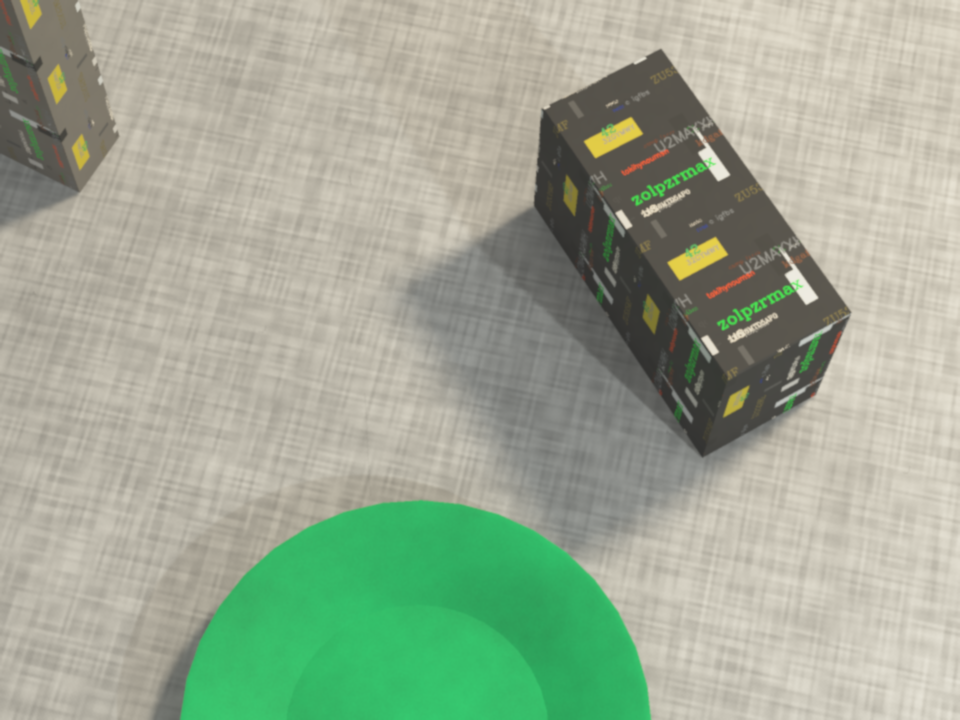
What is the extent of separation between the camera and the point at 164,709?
89.1cm

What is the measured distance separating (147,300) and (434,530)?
188 mm

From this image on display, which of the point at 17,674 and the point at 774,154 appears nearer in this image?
the point at 17,674

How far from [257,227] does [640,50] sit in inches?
8.66

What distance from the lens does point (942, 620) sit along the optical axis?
91.2 cm

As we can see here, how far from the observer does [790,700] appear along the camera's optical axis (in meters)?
0.896

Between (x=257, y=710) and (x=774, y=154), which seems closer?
(x=257, y=710)

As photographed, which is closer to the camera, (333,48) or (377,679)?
(377,679)

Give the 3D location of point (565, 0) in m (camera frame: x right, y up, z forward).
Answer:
(0.045, 0.188, 1.044)

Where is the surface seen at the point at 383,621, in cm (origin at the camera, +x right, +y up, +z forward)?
(-4.4, -11.9, 90.4)

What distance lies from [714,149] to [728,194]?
0.024 m

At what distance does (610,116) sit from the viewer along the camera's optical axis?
90.7 cm

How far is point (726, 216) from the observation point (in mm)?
887

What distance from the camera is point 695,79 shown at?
3.365 feet

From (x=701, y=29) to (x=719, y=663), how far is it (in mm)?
338

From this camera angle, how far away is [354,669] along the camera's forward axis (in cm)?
89.5

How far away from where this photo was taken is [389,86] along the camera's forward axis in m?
1.022
